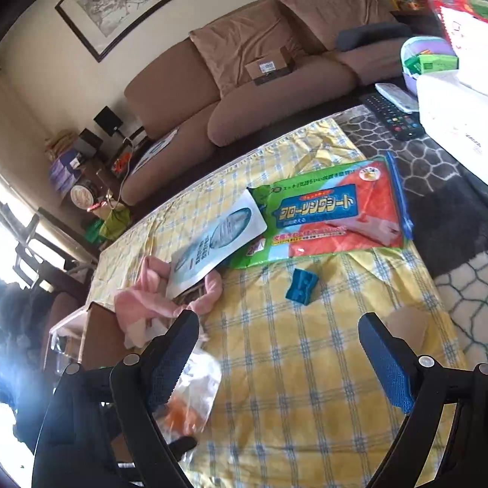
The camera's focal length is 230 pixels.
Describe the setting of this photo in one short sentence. It is a lived-in room with seating along the wall and a framed picture hanging above.
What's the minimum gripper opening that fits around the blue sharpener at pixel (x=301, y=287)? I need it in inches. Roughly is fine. 1
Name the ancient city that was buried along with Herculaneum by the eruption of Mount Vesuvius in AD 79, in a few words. Pompeii
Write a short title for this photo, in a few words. Gripper over a cluttered living room cloth
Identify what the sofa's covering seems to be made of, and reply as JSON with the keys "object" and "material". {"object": "sofa", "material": "fabric"}
